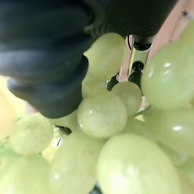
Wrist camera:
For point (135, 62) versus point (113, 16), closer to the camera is point (113, 16).
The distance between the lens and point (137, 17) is 7.9 centimeters.
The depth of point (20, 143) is 7.3 centimeters.
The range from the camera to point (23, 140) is 7.3 centimeters.
